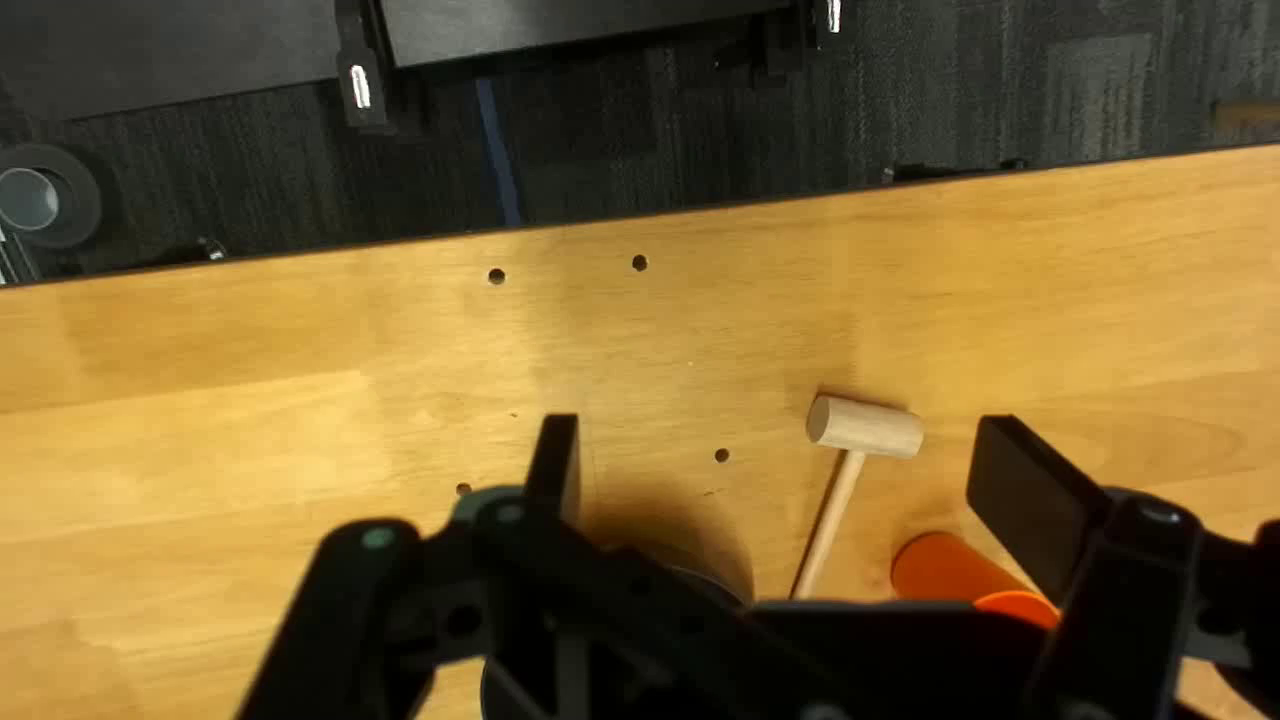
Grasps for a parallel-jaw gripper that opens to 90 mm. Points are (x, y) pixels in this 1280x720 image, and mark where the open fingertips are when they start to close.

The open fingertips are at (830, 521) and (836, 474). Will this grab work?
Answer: No

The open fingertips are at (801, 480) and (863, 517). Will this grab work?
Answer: Yes

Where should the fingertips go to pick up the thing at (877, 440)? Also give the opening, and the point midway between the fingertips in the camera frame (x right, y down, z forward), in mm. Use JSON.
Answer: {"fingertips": [[809, 494], [857, 502]], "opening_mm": 33, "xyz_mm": [122, 86, 468]}

